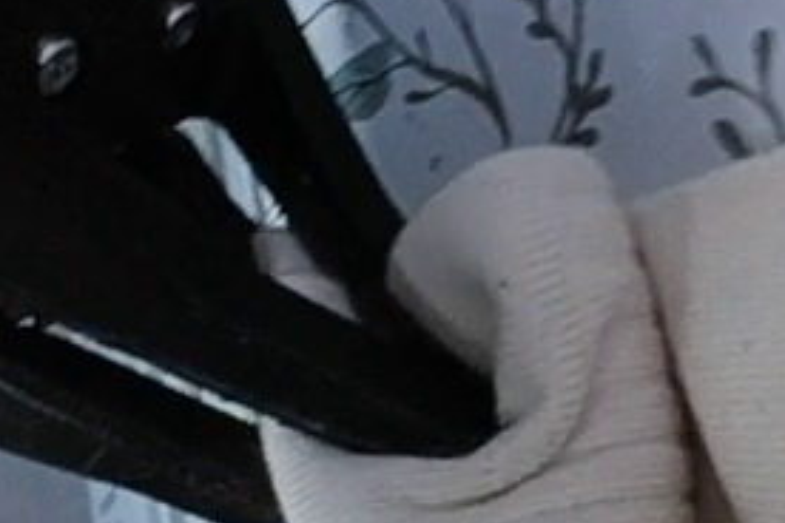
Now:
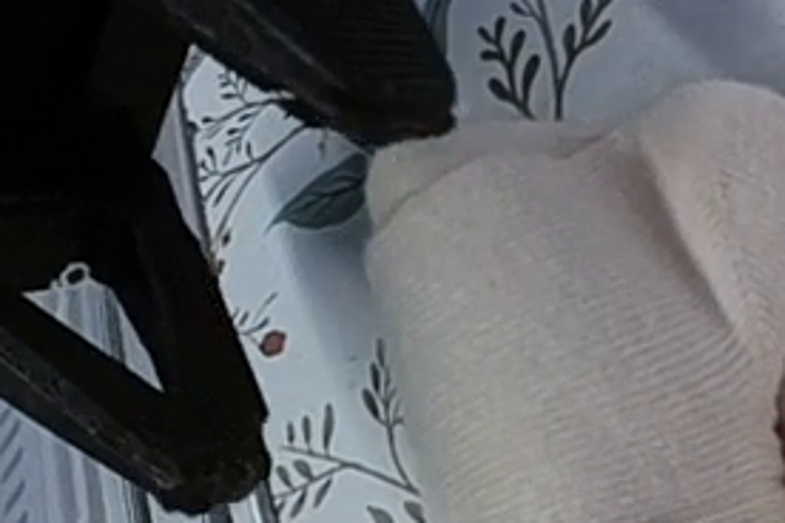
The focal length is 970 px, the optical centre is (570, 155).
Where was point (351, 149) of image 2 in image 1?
[374, 39]
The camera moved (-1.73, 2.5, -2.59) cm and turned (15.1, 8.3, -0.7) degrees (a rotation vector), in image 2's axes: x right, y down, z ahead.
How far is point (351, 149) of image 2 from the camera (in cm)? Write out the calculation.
Match in image 1: (374, 39)
Lens distortion: small
With the camera's turn undone = (374, 39) rotated by (-15.1, -8.3, 0.7) degrees = (221, 294)
Disparity in y = 294 - 149 = 145 px
Pixels from centre = 294 - 155 = 139 px
Depth = (focal length × move down - pixels from centre × move ahead) / disparity = (970 × 2.5 - 139 × (-2.59)) / 145 = (2425 - (-360.01)) / 145 = 2785.01 / 145 = 19.2 cm
